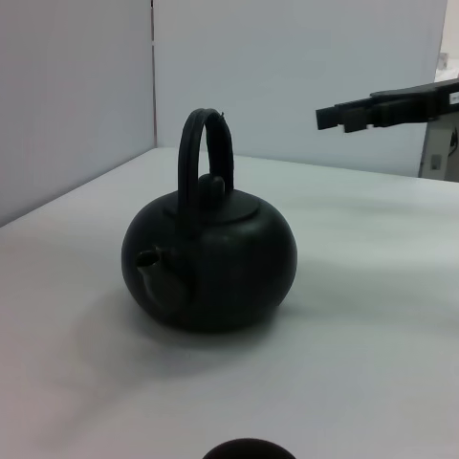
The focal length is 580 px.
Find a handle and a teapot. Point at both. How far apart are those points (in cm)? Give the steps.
Handle: pixel (201, 119), depth: about 40.3 cm
Teapot: pixel (209, 249), depth: about 39.2 cm
Gap in the image plane: about 9.0 cm
Depth gap = 40.3 - 39.2 = 1.1 cm
Distance = sqrt(gap in the image plane^2 + depth gap^2) = sqrt(9.0^2 + 1.1^2) = 9.1 cm
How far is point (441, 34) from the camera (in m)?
0.74
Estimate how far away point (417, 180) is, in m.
0.79
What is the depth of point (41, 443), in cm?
32.7
